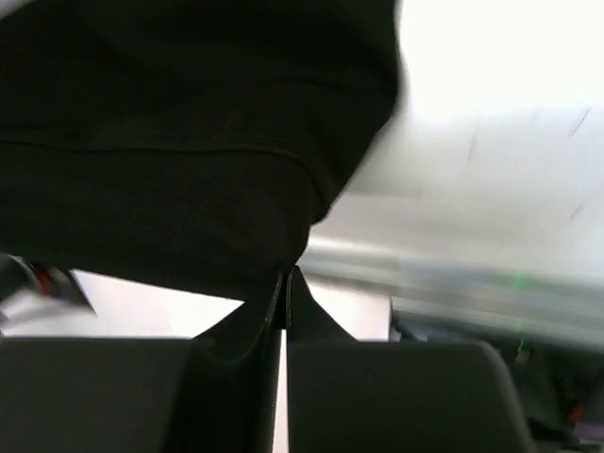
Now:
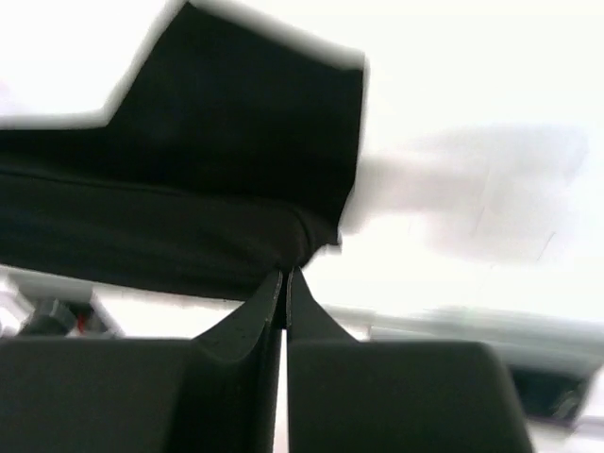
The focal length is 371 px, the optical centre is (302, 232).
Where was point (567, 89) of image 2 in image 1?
out of view
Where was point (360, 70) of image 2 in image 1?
out of view
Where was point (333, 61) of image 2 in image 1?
out of view
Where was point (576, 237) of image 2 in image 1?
out of view
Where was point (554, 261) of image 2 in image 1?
out of view
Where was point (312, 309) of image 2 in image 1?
on the gripper
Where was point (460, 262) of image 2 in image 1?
[557, 160]
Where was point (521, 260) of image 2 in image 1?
out of view
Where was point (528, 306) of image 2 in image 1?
out of view
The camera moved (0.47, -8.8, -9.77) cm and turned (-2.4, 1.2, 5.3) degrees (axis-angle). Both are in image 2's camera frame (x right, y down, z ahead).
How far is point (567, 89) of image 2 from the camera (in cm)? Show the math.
In image 1: out of view, so can't triangulate
Depth by eye ≈ 21.4 cm
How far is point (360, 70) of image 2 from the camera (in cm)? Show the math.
In image 1: out of view, so can't triangulate
Depth by eye ≈ 24.3 cm
